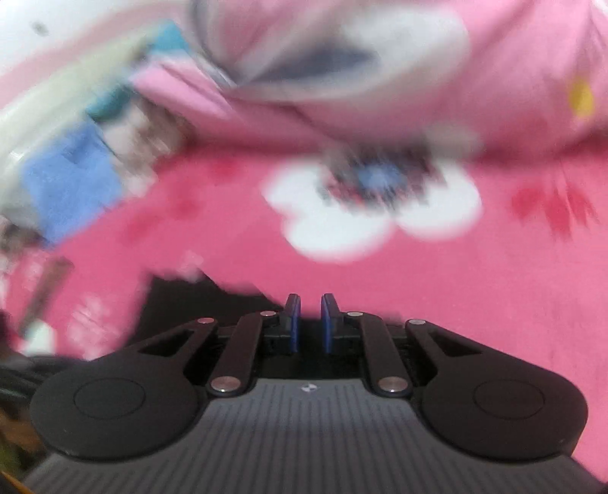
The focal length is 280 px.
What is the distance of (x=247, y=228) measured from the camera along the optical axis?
0.31 m

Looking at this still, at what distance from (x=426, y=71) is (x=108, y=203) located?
1.891ft

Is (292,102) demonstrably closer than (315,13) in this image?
No

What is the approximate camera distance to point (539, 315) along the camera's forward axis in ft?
0.52

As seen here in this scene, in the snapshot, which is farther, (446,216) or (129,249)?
(129,249)

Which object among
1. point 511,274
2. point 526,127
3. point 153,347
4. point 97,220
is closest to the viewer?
point 153,347

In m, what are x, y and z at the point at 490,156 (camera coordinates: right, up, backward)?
(0.223, 0.097, -0.286)

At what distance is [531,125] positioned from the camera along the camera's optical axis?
226 millimetres

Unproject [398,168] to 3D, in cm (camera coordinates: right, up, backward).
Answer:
(10.6, 8.0, -31.9)

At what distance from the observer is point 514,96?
208 mm

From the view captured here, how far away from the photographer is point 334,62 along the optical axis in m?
0.26

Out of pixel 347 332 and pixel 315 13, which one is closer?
pixel 347 332

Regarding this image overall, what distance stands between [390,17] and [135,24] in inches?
56.82

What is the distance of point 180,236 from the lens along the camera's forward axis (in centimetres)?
32.9

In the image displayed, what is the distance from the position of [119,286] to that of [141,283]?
0.127ft

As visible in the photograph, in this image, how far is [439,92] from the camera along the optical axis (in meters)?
0.23

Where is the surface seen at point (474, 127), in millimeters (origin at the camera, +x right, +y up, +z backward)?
(178, 116, -251)

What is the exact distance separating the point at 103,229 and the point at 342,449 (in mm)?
513

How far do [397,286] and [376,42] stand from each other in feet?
0.77

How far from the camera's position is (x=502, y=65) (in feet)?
0.65

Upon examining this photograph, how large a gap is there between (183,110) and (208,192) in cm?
15.6

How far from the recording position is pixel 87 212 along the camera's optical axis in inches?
18.19

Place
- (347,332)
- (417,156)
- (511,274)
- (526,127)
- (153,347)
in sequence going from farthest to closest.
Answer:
(417,156) → (526,127) → (511,274) → (347,332) → (153,347)
